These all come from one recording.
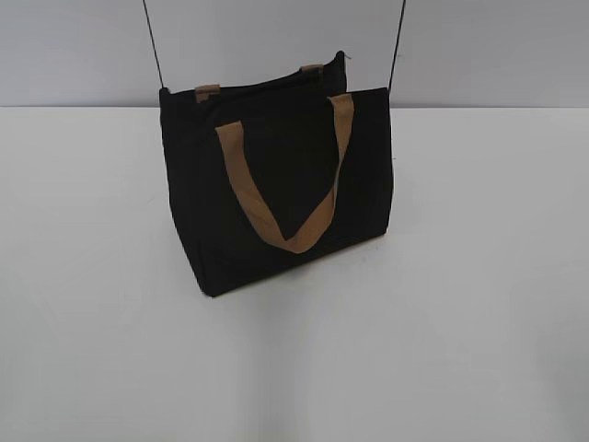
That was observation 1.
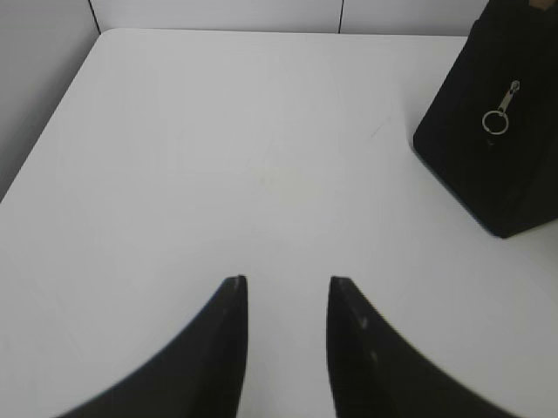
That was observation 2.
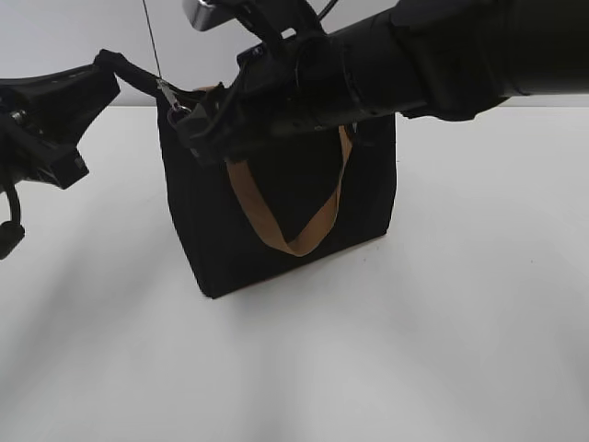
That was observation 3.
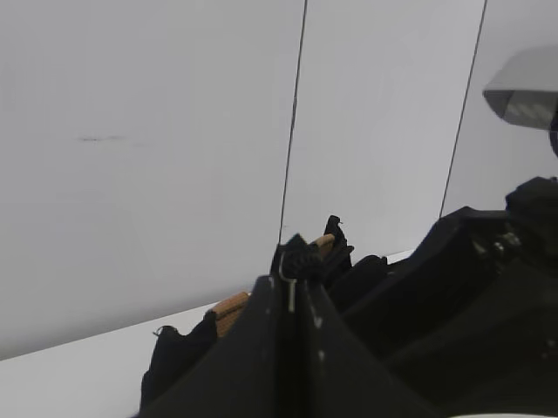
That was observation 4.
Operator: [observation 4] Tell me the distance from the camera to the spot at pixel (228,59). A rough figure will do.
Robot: Approximately 52 cm.
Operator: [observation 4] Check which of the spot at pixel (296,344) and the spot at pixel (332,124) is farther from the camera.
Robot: The spot at pixel (332,124).
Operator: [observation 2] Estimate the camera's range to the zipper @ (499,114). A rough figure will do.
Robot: Approximately 41 cm.
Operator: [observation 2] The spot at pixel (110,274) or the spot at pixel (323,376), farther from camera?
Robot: The spot at pixel (110,274).
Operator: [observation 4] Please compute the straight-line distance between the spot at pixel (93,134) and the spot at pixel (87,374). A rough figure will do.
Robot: Approximately 25 cm.
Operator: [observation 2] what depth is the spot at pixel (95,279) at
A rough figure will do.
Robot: Approximately 40 cm.
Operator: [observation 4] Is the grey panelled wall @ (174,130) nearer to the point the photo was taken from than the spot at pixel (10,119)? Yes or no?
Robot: No.
